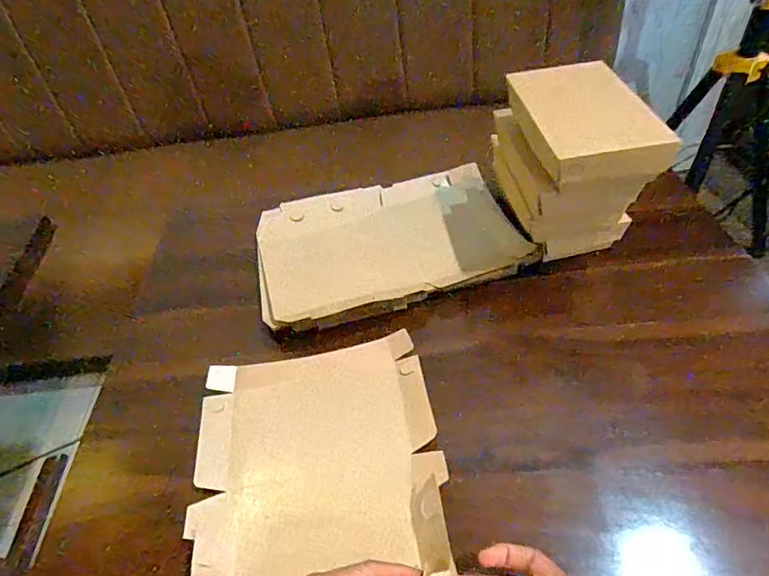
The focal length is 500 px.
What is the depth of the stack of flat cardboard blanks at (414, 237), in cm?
66.9
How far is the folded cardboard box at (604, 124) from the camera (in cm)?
51.1
